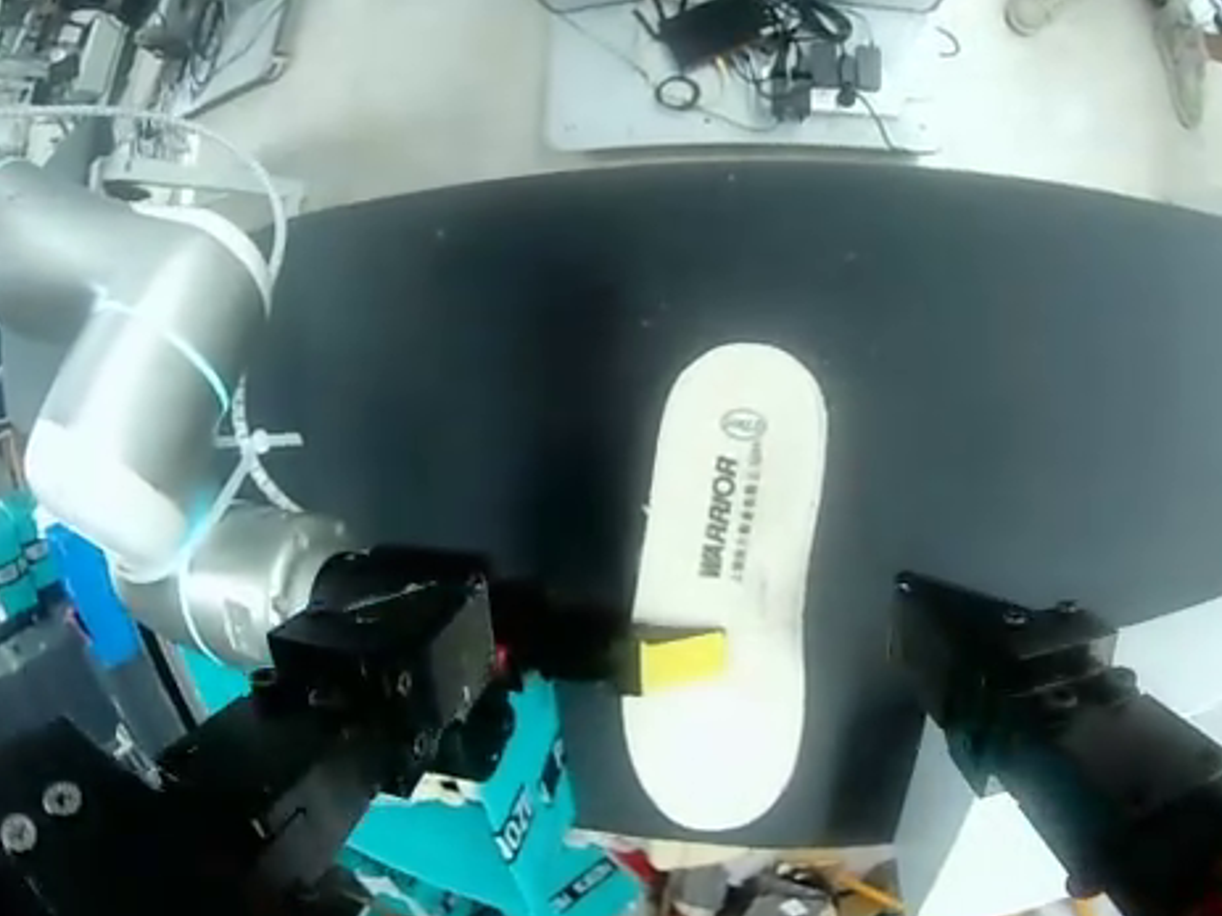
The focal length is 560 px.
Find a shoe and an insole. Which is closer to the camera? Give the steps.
Shoe: pixel (1038, 1), depth ~ 85.1 cm
Insole: pixel (745, 428), depth ~ 21.5 cm
Comparison: 21.5 < 85.1
Closer to the camera: insole
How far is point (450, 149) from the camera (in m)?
1.084
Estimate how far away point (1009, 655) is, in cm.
6.4
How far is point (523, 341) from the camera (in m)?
0.400
